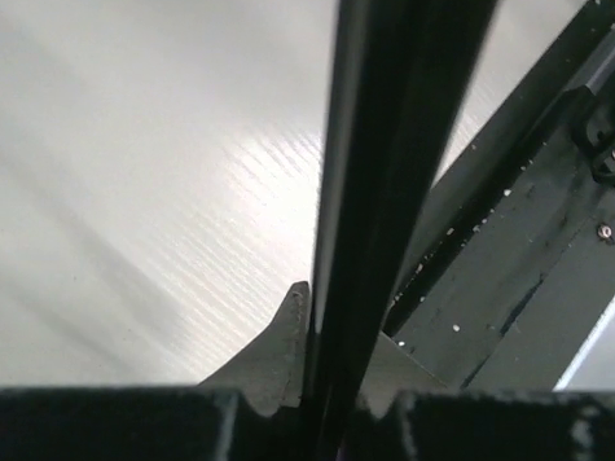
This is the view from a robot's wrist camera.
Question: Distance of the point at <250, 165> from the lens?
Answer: Approximately 264 millimeters

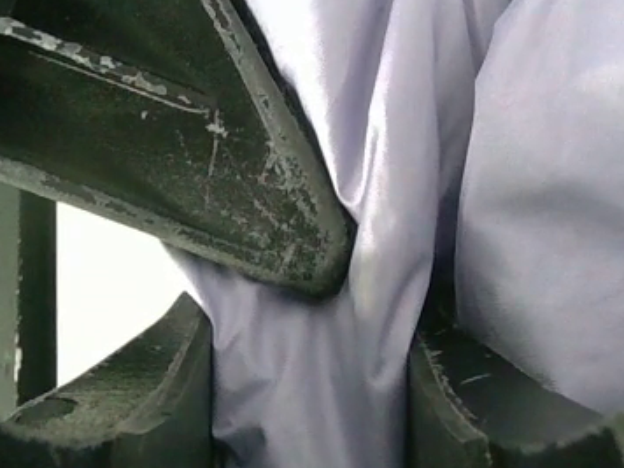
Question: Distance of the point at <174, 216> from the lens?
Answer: Approximately 116 millimeters

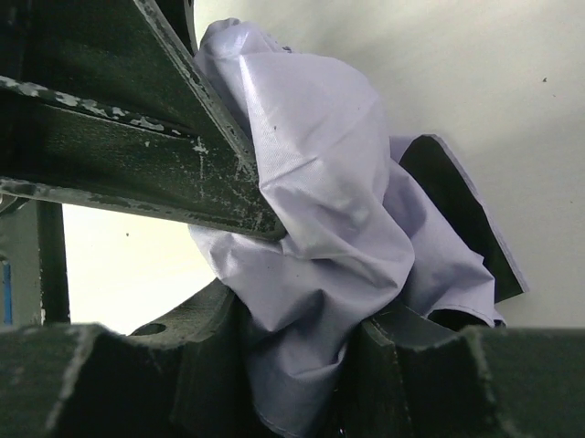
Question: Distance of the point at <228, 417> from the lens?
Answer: Approximately 85 millimeters

